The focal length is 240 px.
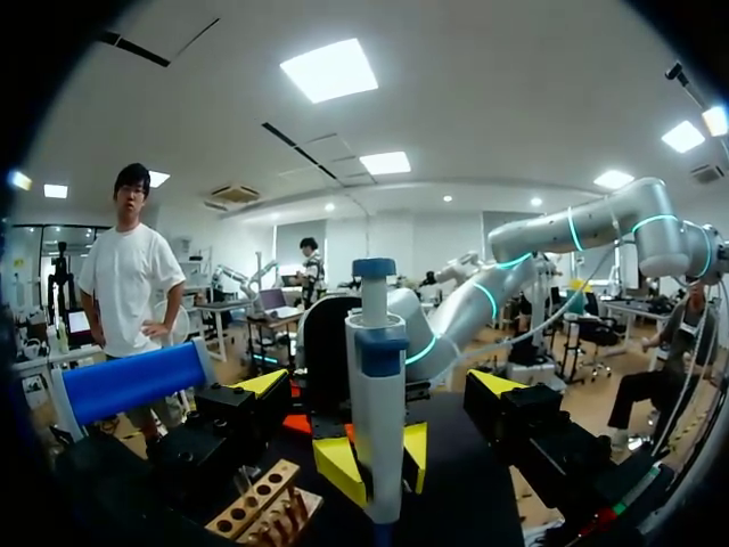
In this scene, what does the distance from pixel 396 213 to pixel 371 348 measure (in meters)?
5.503

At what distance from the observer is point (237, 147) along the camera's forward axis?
2.101 metres

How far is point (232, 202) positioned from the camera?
394.6 cm

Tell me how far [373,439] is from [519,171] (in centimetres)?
396.6

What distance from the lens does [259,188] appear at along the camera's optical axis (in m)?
3.522

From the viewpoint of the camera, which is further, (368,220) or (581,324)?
(368,220)

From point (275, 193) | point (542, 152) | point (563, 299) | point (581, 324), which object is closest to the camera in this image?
point (581, 324)

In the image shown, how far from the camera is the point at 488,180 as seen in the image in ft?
10.992

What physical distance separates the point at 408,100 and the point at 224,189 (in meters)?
3.208

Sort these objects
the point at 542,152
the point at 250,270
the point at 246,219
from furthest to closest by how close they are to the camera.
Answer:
1. the point at 250,270
2. the point at 246,219
3. the point at 542,152

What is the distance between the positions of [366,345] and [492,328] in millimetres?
4982

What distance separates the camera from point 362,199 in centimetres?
438.0

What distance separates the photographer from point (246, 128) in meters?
1.789

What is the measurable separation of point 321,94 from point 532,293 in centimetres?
266.7

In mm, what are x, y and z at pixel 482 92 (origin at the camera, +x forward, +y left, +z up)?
(1402, -892, 1617)

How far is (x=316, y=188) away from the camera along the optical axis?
3.912 meters

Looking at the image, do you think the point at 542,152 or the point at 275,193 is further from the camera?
the point at 275,193

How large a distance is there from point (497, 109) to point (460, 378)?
2.807 metres

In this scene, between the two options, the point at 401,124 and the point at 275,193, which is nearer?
the point at 401,124

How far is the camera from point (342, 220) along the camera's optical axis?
5.609m

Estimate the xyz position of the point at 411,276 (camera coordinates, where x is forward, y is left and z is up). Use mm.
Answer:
(5273, -781, 193)

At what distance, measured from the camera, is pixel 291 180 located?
11.128 feet

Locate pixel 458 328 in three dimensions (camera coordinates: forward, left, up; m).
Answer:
(0.420, -0.150, -0.080)
